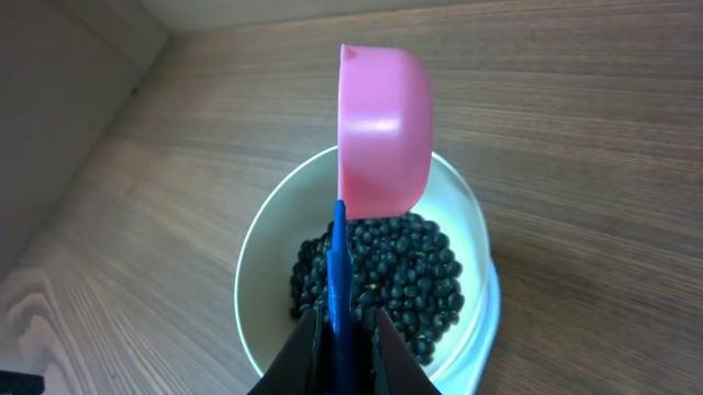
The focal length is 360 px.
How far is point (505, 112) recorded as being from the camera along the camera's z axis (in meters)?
0.32

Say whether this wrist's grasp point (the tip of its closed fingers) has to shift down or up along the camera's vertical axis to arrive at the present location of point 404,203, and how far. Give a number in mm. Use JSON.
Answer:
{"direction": "up", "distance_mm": 32}

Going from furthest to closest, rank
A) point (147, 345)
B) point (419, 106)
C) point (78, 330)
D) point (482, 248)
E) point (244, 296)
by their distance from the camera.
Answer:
point (78, 330)
point (147, 345)
point (244, 296)
point (482, 248)
point (419, 106)

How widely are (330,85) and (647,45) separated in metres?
0.31

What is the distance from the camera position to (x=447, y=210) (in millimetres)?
243

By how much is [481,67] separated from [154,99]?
0.62 meters

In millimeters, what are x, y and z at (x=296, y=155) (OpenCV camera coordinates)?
(-62, -50, 427)

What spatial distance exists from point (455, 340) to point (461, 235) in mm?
67

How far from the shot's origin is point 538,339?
234 millimetres

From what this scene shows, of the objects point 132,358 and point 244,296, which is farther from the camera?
point 132,358

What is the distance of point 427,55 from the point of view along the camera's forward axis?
39.3 centimetres

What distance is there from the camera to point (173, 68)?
0.72 metres

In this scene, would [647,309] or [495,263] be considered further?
[495,263]

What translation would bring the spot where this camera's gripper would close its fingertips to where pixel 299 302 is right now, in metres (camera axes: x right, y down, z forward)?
(-0.036, 0.044, 0.170)

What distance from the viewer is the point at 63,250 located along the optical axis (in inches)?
24.20

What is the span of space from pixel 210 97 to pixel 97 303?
0.35 meters

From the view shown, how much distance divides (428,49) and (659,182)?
25.1 centimetres

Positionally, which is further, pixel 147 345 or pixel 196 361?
pixel 147 345

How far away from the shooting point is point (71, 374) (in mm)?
456

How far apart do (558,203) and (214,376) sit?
0.34 metres

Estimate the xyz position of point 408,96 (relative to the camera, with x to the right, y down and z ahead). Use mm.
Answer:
(23, -38, 134)

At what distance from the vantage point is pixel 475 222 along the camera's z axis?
0.651 feet

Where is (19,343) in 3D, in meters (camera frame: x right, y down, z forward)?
(-0.513, 0.230, 0.552)

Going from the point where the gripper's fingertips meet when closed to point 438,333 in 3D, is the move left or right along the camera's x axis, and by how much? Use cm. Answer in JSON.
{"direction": "right", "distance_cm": 5.9}

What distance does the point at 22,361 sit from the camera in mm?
525

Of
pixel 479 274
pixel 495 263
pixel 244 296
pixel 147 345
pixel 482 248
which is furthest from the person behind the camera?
pixel 147 345

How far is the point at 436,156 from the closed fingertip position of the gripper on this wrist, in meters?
0.14
